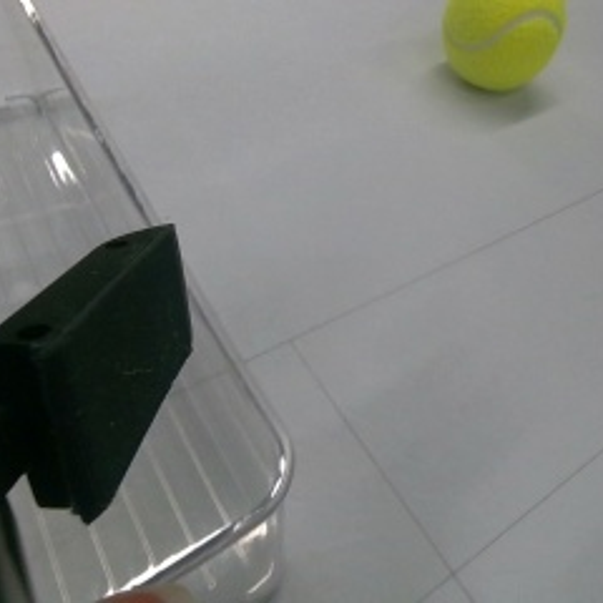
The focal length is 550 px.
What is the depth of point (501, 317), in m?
0.212
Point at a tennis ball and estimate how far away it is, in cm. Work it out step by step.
Pixel: (501, 31)
Edge pixels: (445, 45), (556, 45)
Size in the image = 556 - 445 = 111 px
True size: about 5.8 cm
Depth = focal length * true size / size in the image = 550 * 5.8 / 111 = 28.7 cm
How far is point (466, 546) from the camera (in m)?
0.158
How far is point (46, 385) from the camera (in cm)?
6.4
